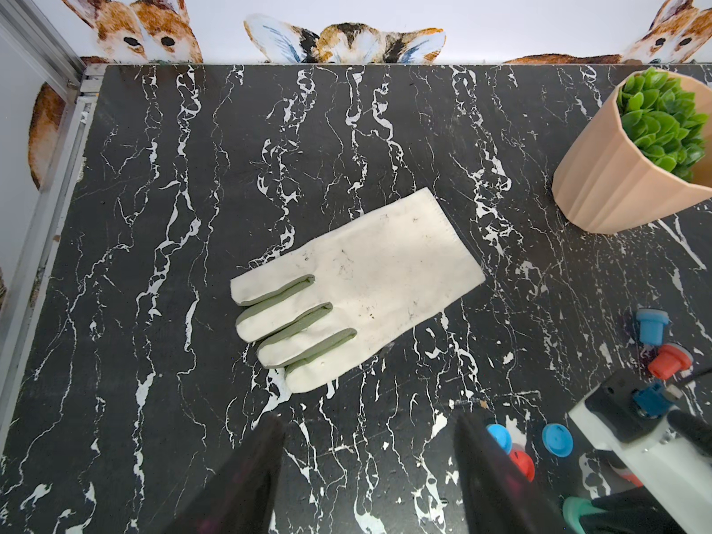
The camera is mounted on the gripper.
The white glove at column 374, row 277 is roughly 0.132 m across.
In real life, the white glove at column 374, row 277 is about 0.235 m long.
The Euclidean distance from the green succulent at column 661, row 121 to the white glove at column 374, row 277 measures 0.306 m.
The green succulent at column 661, row 121 has a depth from the camera of 0.277 m.
The white glove at column 374, row 277 has a depth from the camera of 0.327 m.
